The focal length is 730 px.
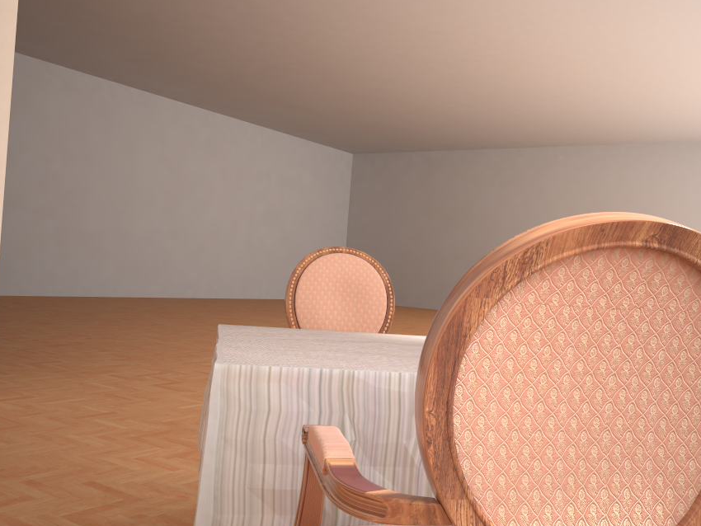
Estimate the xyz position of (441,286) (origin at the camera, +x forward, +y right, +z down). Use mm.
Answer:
(18224, 2276, 588)

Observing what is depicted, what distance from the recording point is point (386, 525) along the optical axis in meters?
1.22

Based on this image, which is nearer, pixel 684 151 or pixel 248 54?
pixel 248 54

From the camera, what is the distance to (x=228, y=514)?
1.24 m

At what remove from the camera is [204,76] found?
1272 centimetres

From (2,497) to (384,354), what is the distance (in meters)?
1.66

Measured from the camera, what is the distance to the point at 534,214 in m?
16.9

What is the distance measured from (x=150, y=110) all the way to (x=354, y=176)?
6870 mm

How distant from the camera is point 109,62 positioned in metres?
12.3

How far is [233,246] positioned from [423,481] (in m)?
15.4

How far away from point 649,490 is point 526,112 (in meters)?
13.5

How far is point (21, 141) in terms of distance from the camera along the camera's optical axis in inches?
483

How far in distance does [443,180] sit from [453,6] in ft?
32.6

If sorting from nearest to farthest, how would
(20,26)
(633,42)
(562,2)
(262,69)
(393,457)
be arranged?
(393,457) → (562,2) → (633,42) → (20,26) → (262,69)

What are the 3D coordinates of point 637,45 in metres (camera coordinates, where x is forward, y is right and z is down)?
(9.39, 3.70, -2.80)

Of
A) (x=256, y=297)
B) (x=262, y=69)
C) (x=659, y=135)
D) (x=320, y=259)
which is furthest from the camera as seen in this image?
(x=256, y=297)

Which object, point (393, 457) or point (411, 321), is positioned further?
point (411, 321)

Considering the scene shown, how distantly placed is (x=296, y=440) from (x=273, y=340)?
0.46m

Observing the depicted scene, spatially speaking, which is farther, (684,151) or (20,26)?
(684,151)

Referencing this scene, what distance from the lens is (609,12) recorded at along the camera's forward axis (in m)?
8.35

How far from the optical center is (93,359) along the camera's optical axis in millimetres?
5745

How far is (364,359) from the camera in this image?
1.45 metres

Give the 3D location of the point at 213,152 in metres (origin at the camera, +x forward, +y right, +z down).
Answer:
(15.79, -2.95, -2.37)
